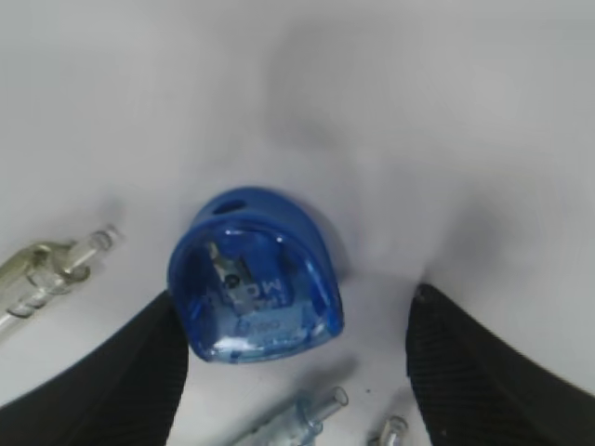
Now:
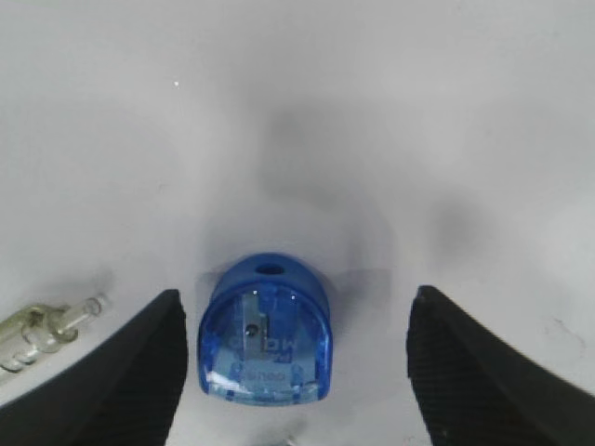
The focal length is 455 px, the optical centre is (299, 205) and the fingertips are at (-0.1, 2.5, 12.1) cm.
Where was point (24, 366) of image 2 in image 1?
[34, 310]
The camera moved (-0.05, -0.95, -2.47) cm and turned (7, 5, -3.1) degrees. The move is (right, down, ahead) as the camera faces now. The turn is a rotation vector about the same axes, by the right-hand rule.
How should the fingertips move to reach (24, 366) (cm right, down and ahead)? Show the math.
Same point in image 1: (34, 310)
Lens distortion: small
Without the rotation = (34, 310) rotated by (-7, -5, 3.1) degrees = (-41, 362)
Parallax in x = -41 - 24 = -65 px
Pixels from centre = -41 - 299 = -340 px
Depth = (focal length · move right - pixels from centre · move ahead) / parallax = (455 · (-0.05) - (-340) · (-2.47)) / (-65) = (-22.75 - 839.8) / (-65) = -862.55 / (-65) = 13.3 cm
Right of the camera = (x - centre x) · depth / focal length = (24 - 299) · 13.3 / 455 = -8.0 cm
Down from the camera = (y - centre y) · depth / focal length = (366 - 205) · 13.3 / 455 = 4.7 cm
From the fingertips = (right, down, depth) - fingertips = (-8.0, 4.7, 13.3) - (-0.1, 2.5, 12.1) = (-7.9, 2.2, 1.2) cm
Would the fingertips close on that exact spot? no
